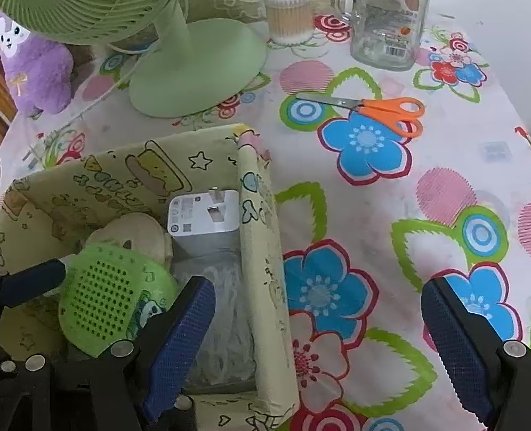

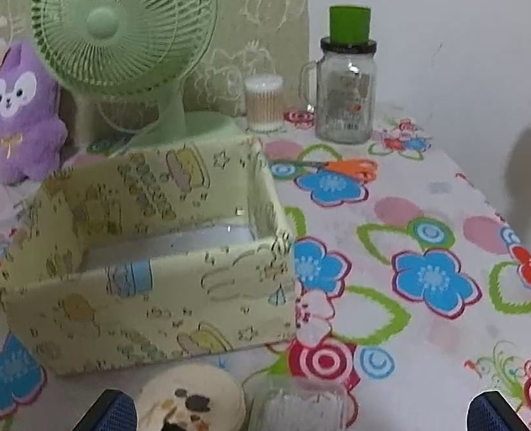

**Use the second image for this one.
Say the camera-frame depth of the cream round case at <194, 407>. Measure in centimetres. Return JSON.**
{"result_cm": 22.6}

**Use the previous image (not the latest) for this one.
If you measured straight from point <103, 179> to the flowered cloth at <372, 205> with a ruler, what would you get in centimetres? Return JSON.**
{"result_cm": 19.8}

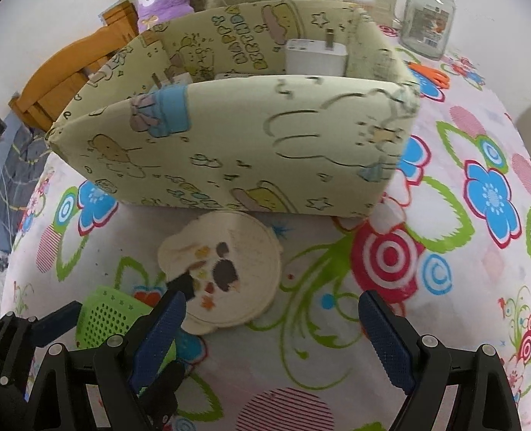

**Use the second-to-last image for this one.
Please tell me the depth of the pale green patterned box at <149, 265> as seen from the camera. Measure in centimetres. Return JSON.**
{"result_cm": 21.6}

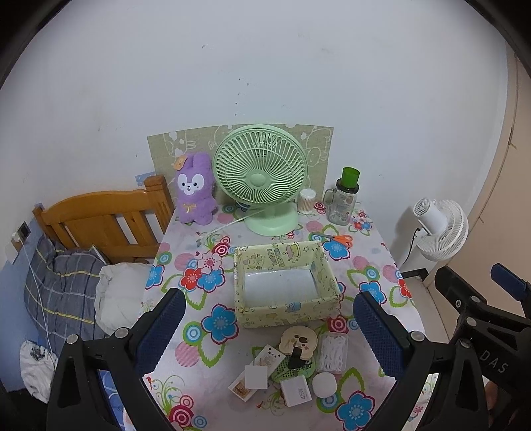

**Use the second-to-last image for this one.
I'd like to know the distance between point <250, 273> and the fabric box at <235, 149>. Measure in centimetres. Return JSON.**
{"result_cm": 7.5}

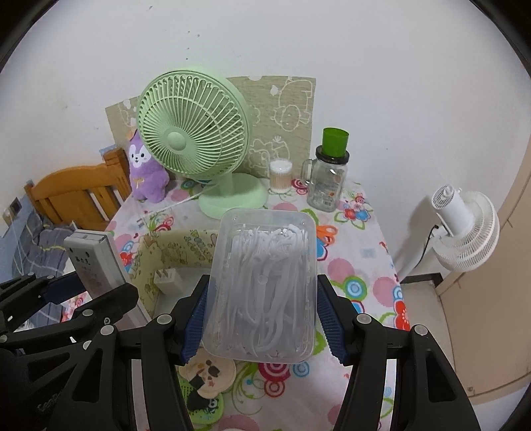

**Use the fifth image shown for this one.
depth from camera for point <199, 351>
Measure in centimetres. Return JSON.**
{"result_cm": 25.0}

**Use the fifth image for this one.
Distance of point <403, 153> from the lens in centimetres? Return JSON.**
{"result_cm": 47.6}

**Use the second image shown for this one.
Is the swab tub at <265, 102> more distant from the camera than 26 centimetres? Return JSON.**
{"result": true}

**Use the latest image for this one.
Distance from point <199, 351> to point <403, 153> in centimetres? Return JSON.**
{"result_cm": 68.2}

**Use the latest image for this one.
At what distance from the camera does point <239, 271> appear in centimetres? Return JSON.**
{"result_cm": 11.0}

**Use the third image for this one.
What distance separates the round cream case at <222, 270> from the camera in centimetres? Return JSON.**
{"result_cm": 14.0}

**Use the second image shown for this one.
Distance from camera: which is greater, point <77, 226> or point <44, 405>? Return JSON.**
{"result": "point <77, 226>"}

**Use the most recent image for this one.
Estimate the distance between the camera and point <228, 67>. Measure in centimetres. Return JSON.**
{"result_cm": 35.8}

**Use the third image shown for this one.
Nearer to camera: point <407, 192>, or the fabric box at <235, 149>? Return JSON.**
{"result": "fabric box at <235, 149>"}

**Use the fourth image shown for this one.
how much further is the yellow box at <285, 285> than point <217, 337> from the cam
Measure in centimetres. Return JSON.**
{"result_cm": 9.2}

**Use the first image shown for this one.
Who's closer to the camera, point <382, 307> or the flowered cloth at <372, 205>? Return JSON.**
{"result": "point <382, 307>"}

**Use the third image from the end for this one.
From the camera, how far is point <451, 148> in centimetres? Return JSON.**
{"result_cm": 15.9}

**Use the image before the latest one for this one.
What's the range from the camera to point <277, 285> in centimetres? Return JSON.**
{"result_cm": 47.3}

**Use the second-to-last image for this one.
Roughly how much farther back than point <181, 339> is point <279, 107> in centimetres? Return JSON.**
{"result_cm": 14.1}

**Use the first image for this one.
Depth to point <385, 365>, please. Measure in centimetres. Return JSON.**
{"result_cm": 19.1}

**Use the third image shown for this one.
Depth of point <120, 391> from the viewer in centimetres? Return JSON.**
{"result_cm": 4.2}

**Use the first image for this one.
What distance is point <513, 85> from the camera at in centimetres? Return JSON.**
{"result_cm": 46.7}

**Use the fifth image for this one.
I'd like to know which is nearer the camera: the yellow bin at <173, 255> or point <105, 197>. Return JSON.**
{"result": "yellow bin at <173, 255>"}

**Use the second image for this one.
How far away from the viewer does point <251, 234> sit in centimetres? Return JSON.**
{"result_cm": 37.5}

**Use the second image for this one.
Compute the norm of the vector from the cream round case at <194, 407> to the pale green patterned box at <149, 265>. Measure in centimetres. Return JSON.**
{"result_cm": 9.4}

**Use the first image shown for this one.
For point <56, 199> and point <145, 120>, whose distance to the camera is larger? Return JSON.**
{"result": "point <145, 120>"}

